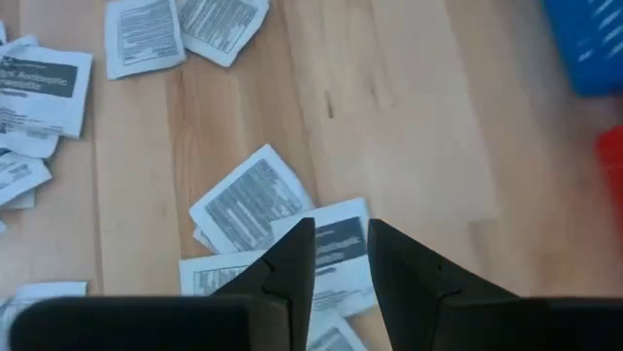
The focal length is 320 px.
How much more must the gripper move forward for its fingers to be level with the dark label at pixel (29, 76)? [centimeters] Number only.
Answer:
8.8
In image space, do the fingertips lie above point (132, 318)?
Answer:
yes
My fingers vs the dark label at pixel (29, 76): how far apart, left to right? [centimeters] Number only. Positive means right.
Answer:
-16.9
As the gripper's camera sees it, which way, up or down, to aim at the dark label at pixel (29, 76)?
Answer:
up
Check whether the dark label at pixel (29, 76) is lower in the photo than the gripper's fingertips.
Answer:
no
